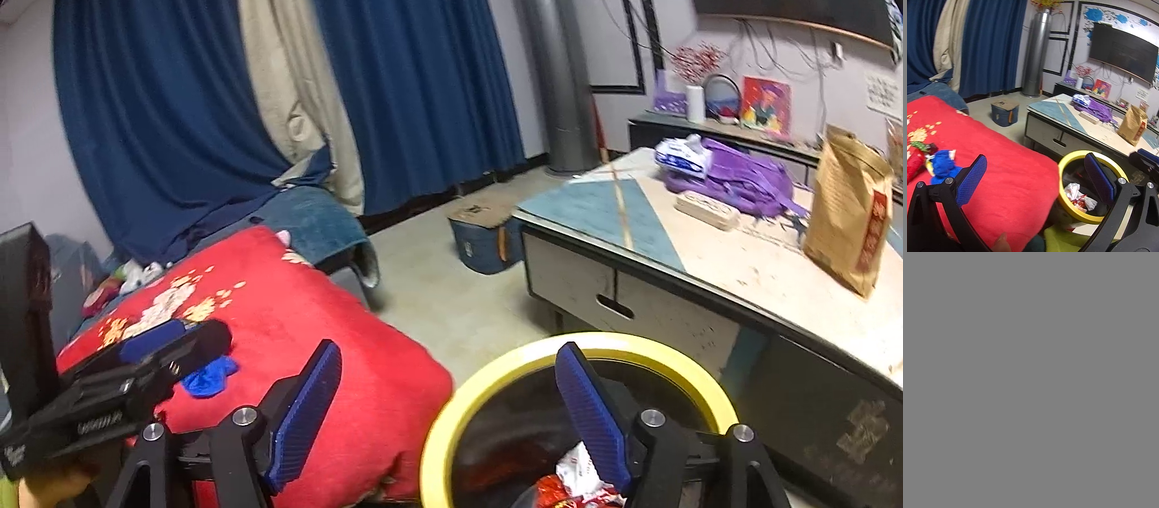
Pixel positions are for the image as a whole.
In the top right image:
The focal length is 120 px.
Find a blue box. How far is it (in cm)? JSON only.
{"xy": [1005, 114], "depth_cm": 128.8}
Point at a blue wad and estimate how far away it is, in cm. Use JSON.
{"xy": [941, 167], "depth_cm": 13.5}
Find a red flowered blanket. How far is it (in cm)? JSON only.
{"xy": [1005, 164], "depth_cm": 22.8}
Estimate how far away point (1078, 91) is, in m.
1.744
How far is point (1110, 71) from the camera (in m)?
1.619
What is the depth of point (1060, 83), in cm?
190.8
